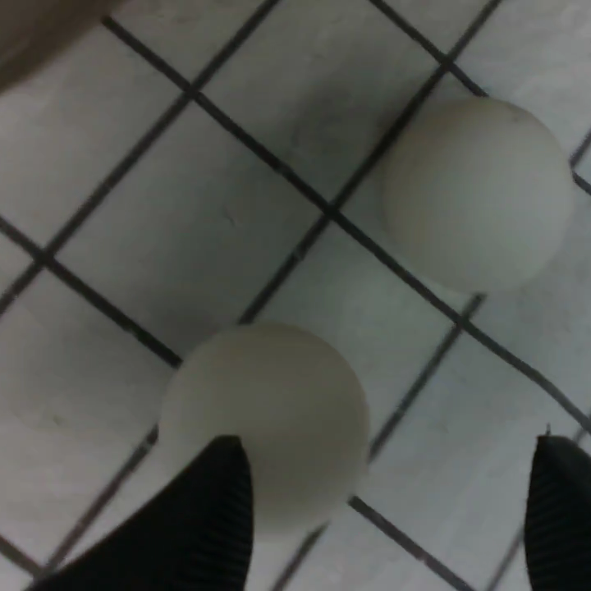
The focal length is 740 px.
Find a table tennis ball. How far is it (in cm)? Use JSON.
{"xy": [478, 198], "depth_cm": 15.8}
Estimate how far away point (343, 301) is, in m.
0.180
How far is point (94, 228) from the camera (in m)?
0.166
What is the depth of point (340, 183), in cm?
18.3
